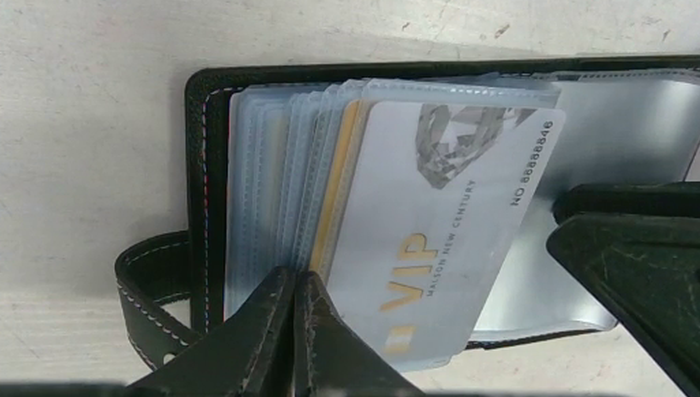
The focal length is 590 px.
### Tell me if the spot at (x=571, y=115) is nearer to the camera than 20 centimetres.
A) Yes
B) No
A)

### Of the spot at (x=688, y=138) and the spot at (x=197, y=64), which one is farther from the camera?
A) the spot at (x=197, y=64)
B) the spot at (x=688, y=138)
B)

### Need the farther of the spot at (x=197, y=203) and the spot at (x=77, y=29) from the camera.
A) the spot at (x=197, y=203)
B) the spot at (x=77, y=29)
A)

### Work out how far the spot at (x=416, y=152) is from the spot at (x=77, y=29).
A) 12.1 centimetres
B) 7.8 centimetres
B)

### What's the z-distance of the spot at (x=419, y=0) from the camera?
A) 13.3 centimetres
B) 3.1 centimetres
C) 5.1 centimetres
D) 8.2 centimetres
A)

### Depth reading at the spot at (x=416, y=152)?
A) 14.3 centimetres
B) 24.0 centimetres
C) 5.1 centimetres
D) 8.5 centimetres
A)

